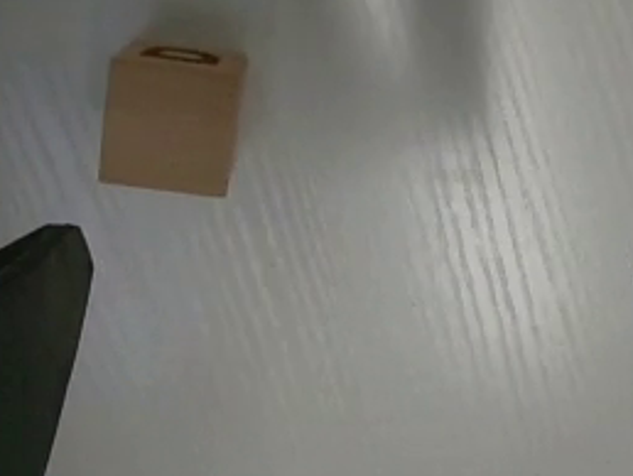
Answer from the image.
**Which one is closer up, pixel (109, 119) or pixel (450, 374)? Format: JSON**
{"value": "pixel (109, 119)"}

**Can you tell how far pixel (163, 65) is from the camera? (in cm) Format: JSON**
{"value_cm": 21.8}

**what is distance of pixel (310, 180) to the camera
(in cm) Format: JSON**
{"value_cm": 25.6}

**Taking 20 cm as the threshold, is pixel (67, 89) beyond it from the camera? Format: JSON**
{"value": true}

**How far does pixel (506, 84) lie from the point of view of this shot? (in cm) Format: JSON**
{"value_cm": 24.7}

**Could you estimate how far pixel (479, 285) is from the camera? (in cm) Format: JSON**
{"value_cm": 26.6}

